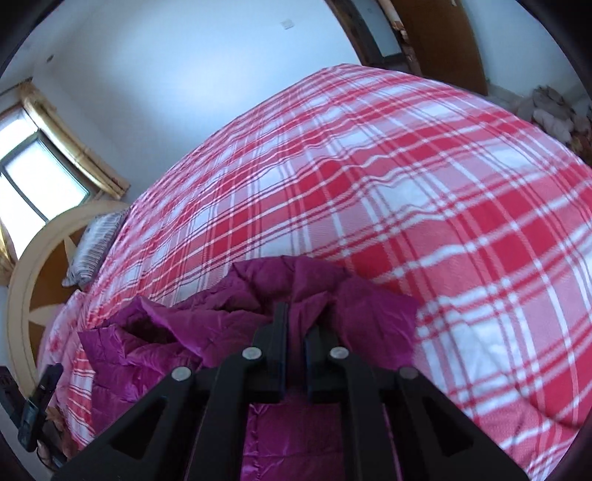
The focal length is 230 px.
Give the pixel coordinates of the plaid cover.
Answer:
[444,222]

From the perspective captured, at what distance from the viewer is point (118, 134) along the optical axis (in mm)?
1314

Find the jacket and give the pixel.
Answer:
(167, 333)

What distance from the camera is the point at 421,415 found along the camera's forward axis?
0.150 ft

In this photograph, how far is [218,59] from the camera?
3.605 ft
